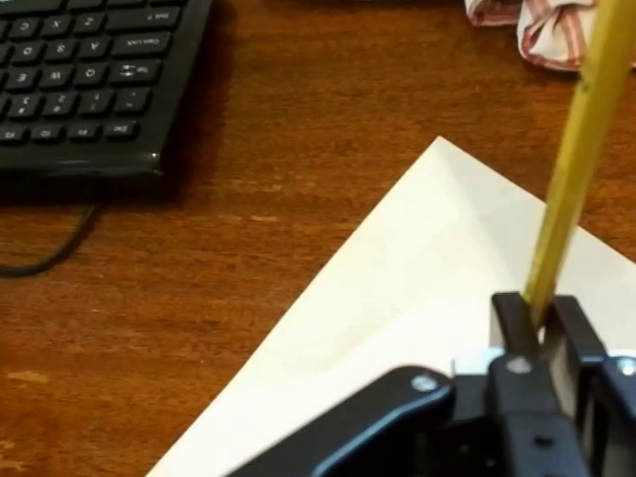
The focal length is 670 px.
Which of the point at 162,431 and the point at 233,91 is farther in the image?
the point at 233,91

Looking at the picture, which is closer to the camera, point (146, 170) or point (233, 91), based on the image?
point (146, 170)

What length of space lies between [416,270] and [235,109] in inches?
5.29

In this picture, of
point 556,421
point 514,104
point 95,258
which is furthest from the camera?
point 95,258

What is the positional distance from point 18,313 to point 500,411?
28.2 cm

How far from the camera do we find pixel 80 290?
329 mm

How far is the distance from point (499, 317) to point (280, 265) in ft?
0.54

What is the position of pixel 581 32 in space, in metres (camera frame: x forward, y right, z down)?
(0.299, 0.121, -0.095)

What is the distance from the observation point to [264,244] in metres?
0.31

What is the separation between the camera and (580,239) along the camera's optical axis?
27.1cm

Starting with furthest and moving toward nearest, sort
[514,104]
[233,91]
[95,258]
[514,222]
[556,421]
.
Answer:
1. [233,91]
2. [95,258]
3. [514,104]
4. [514,222]
5. [556,421]

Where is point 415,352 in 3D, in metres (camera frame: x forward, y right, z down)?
(0.270, 0.040, 0.047)

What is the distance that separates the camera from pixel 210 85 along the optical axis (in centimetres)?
36.8

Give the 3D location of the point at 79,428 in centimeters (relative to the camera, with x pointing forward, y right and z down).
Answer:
(29.7, -9.9, 8.1)

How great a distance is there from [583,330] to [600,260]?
14.0cm

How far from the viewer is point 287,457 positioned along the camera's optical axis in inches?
3.93

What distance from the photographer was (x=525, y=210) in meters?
0.28

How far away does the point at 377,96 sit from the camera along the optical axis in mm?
335

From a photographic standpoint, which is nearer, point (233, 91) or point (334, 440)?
point (334, 440)

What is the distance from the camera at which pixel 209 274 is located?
0.31m

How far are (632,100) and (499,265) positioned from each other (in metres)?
0.10

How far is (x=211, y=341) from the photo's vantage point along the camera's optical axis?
0.30m

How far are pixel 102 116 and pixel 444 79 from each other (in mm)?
164
